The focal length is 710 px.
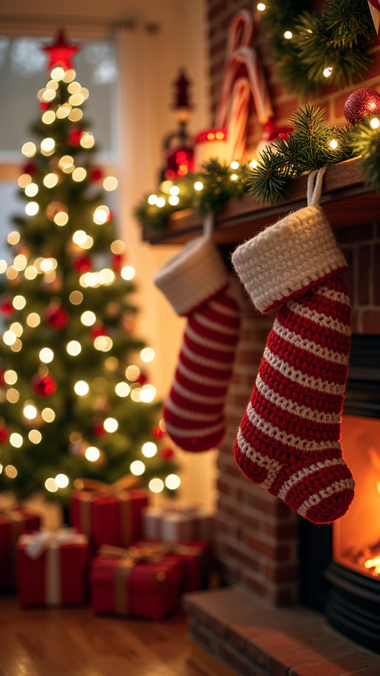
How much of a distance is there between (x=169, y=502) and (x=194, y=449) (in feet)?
4.26

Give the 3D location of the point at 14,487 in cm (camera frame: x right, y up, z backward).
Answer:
(-69, -59, -278)

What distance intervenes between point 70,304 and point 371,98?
1761 mm

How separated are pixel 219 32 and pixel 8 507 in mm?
1931

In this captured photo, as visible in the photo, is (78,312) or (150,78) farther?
(150,78)

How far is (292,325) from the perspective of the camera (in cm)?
134

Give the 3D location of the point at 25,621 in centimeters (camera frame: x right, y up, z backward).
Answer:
(-53, -92, -229)

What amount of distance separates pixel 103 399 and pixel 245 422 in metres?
1.58

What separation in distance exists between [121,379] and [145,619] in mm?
1019

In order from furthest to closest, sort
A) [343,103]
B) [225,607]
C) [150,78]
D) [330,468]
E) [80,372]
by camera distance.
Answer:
[150,78]
[80,372]
[225,607]
[343,103]
[330,468]

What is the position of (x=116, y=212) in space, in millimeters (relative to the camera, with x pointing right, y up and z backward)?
(-361, 614, -3471)

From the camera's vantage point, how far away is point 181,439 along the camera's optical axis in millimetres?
1950

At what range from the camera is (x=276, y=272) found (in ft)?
4.45

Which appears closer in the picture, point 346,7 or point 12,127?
point 346,7

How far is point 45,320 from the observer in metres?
2.82

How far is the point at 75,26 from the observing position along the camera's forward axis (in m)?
3.38

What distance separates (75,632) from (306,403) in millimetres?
1321

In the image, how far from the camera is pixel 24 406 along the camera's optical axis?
2846mm

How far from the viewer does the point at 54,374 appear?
283cm

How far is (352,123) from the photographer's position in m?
1.41

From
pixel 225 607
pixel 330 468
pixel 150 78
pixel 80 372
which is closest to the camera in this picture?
pixel 330 468

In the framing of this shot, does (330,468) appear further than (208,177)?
No

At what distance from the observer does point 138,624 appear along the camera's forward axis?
2264 mm
